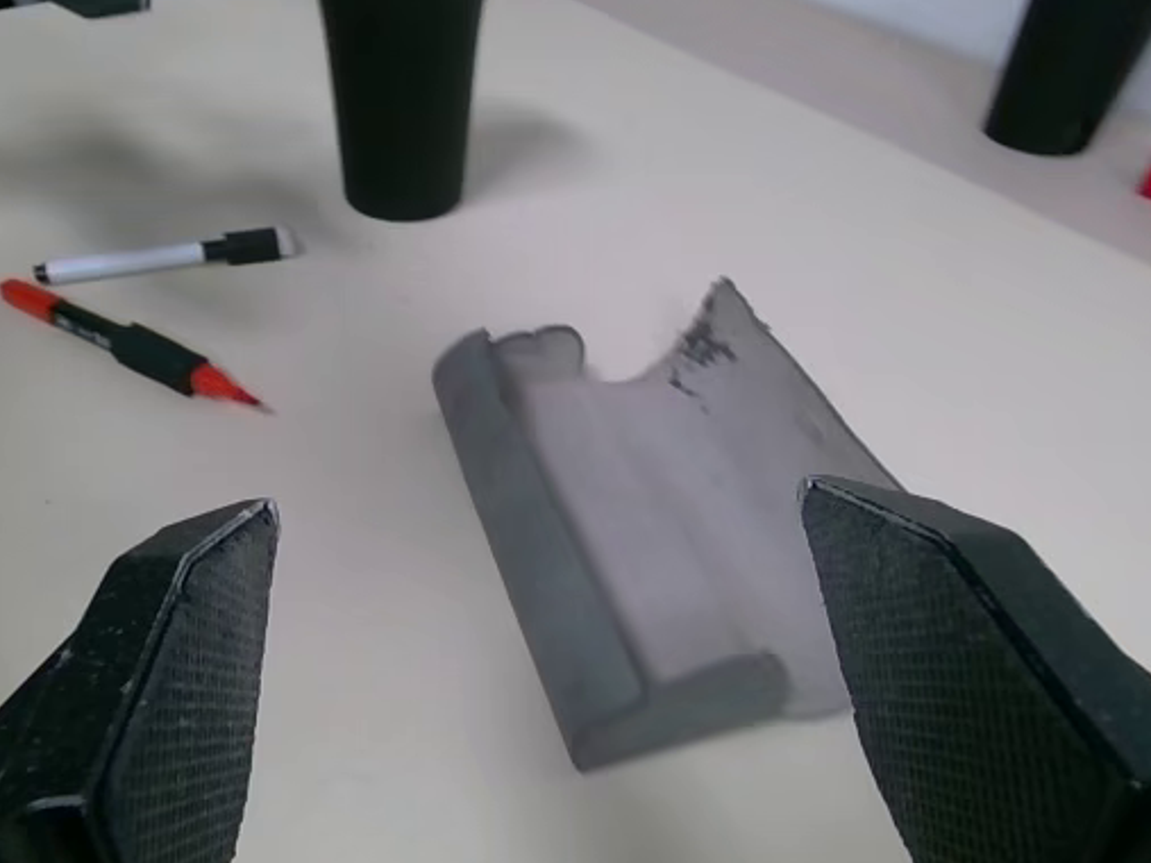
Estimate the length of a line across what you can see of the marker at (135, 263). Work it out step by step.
Actual span ≈ 11.2 cm
Edges: (35, 278), (295, 240)
Apparent span = √((295 - 35)² + (278 - 240)²) = 263 px
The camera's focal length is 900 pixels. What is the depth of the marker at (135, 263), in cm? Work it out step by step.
Distance = focal length × actual span / apparent span = 900 × 11.2 / 263 = 38.3 cm
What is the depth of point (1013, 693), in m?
0.065
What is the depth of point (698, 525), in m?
0.281
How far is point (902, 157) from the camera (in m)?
0.504
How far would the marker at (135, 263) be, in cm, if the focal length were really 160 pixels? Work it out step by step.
Distance = focal length × actual span / apparent span = 160 × 11.2 / 263 = 6.8 cm
